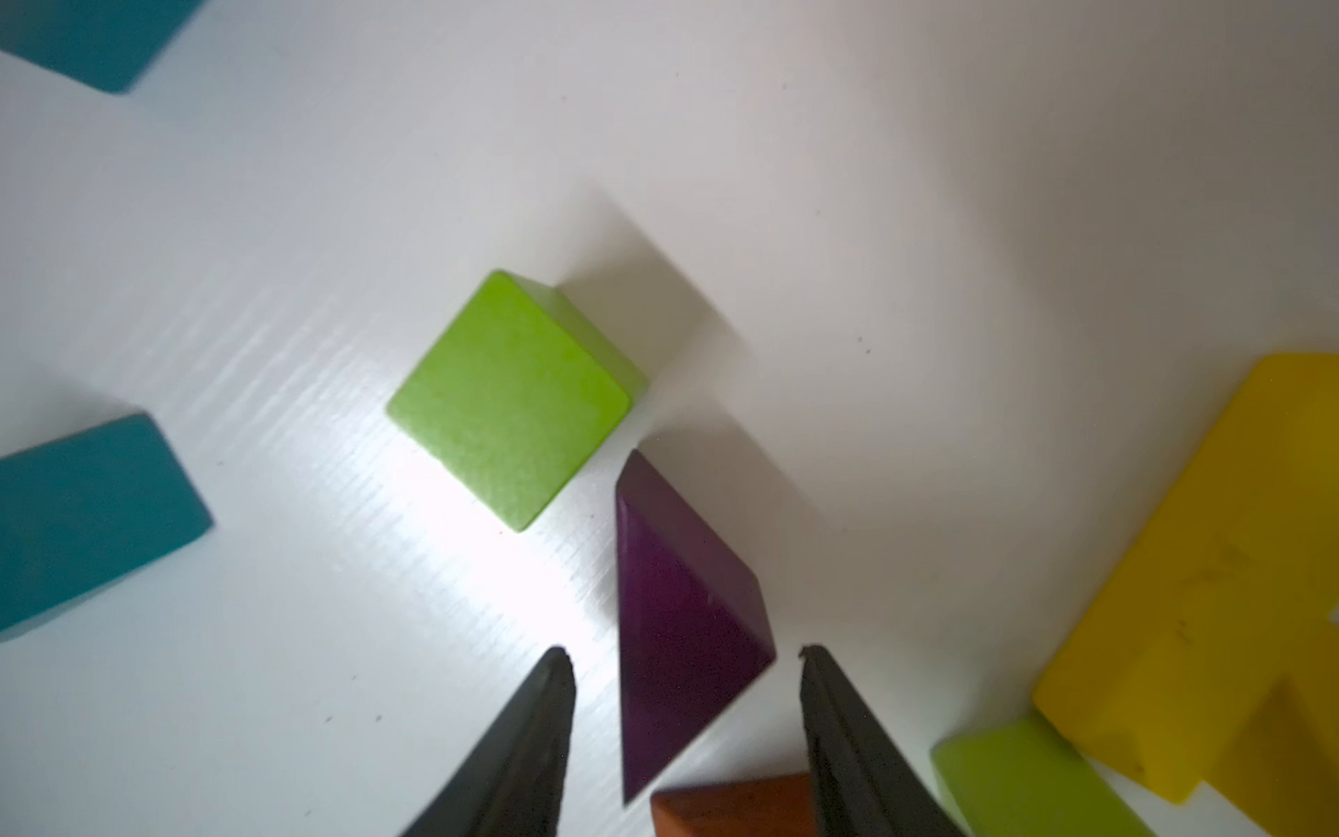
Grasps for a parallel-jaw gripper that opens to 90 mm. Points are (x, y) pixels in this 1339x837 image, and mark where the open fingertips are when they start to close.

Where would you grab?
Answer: [[398, 447], [691, 327]]

